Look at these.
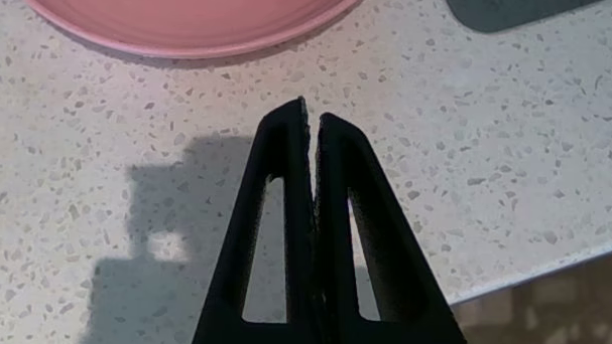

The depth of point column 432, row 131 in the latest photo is 28 cm.
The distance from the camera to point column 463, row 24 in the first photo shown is 29 cm.
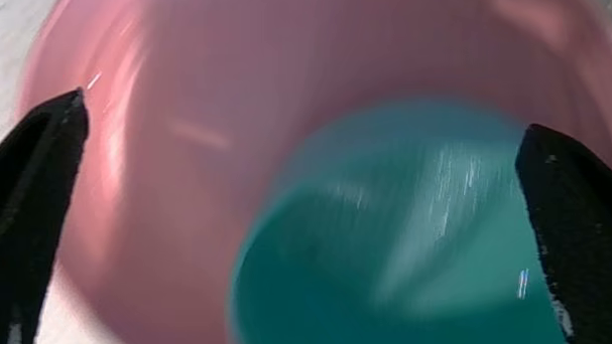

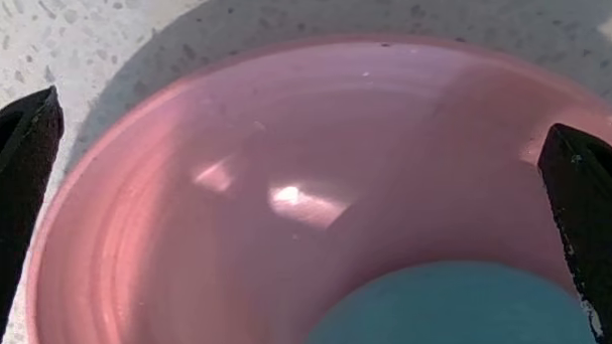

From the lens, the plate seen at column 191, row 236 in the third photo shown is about 20 cm away.
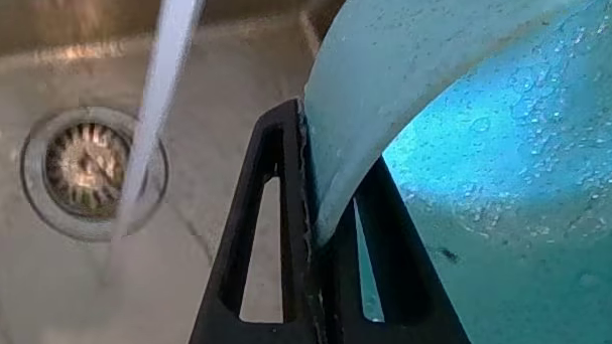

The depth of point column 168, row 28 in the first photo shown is 28 cm.
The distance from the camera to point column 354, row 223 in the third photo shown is 20 cm.
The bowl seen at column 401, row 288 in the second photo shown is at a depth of 23 cm.
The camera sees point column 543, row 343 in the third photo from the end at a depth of 22 cm.
